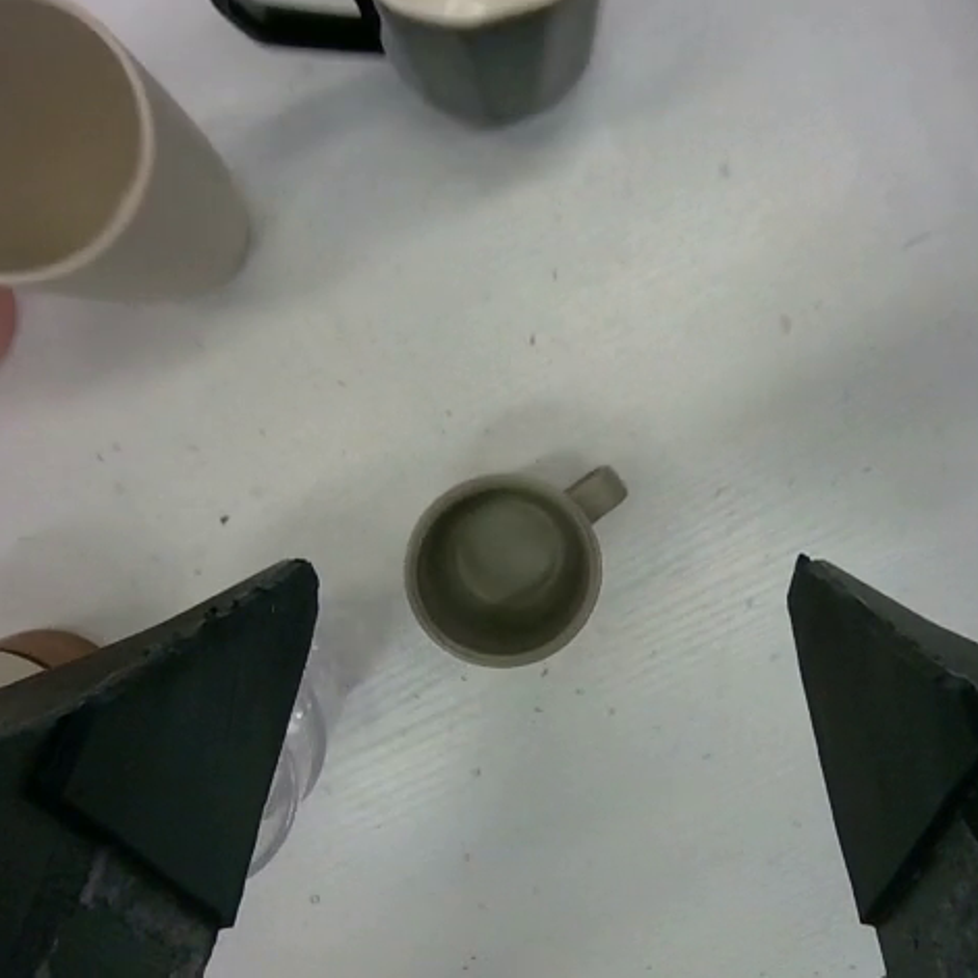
Need to know the nearer one: the black mug near column 497, row 55 or the small olive-grey mug near column 505, row 551. -> black mug
how wide the small olive-grey mug near column 505, row 551 is in metres? Digits only. -> 0.07
If you measured straight from the black mug near column 497, row 55 to the small olive-grey mug near column 505, row 551 with a ruler, what would you get in metres? Digits only. -> 0.18
